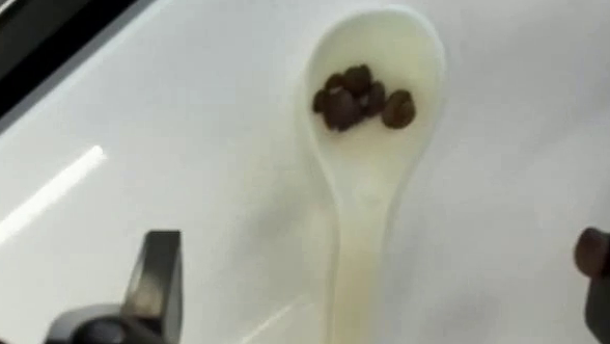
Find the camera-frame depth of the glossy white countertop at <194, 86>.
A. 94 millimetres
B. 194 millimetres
B
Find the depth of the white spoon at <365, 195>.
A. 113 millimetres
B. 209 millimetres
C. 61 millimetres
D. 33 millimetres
B
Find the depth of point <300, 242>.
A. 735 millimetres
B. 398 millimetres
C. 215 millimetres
C
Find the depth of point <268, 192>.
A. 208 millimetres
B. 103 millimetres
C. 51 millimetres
A
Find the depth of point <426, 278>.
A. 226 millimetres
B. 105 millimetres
A
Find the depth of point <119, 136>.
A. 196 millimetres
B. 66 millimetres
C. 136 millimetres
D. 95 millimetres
A
